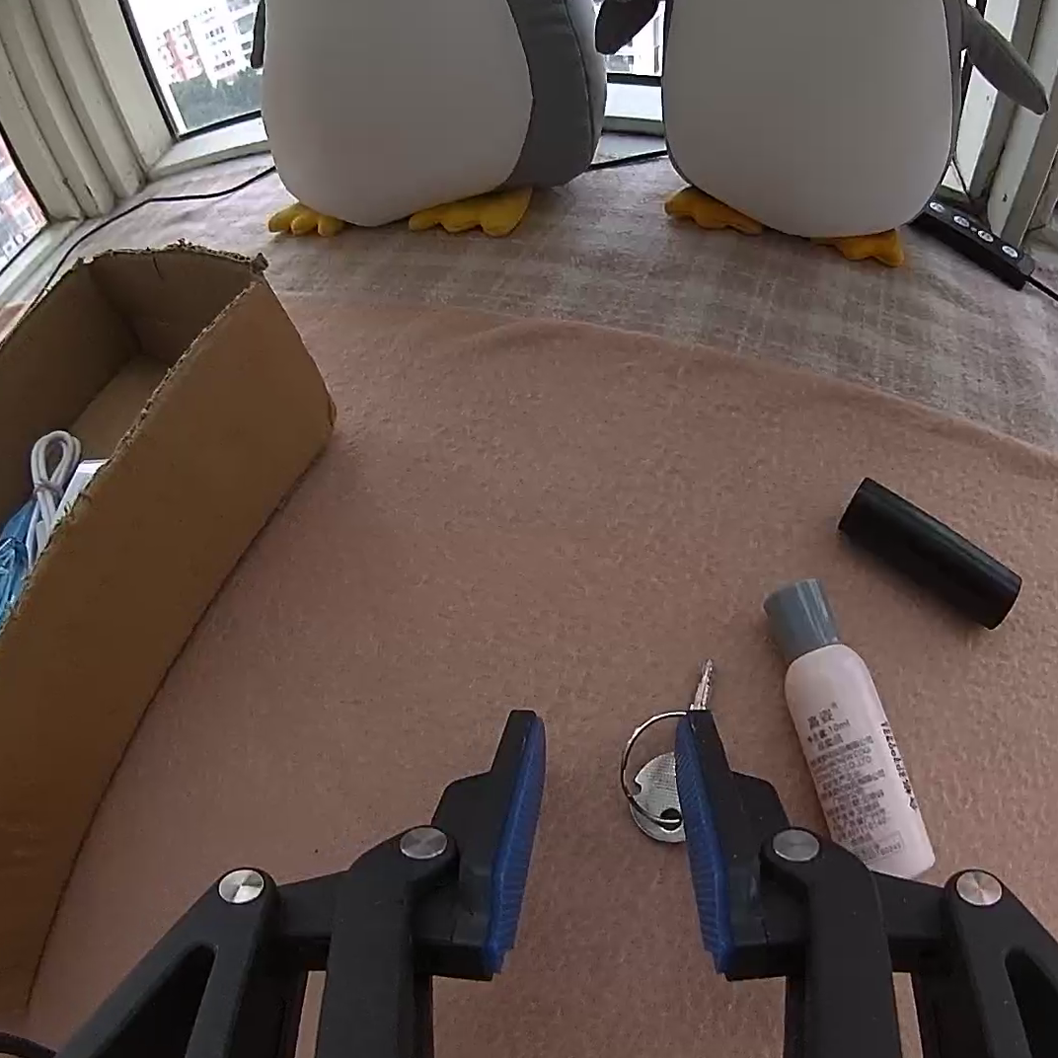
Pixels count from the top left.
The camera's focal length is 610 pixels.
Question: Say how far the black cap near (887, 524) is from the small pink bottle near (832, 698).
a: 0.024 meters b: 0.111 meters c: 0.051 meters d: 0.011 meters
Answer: c

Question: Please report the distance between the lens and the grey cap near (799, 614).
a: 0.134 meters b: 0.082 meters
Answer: a

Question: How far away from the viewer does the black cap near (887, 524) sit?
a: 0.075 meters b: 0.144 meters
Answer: b

